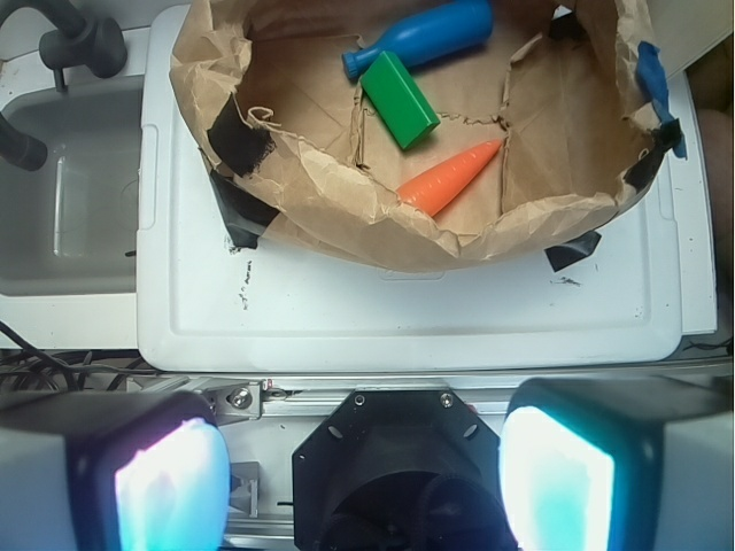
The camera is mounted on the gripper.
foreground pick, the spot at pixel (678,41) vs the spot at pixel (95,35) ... the spot at pixel (678,41)
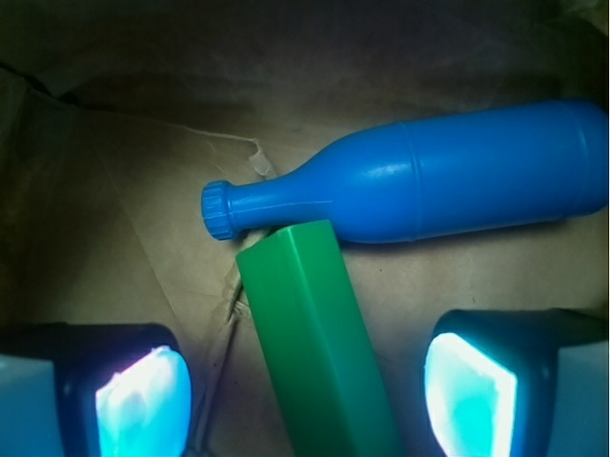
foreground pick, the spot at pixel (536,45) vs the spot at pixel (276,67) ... the spot at pixel (536,45)
